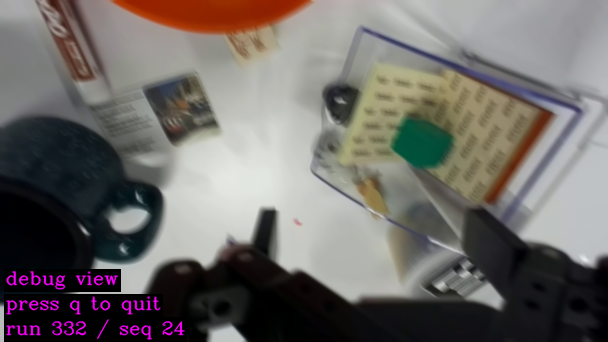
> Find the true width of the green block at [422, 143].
1.7 inches
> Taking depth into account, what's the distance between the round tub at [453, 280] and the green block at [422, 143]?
5.6 inches
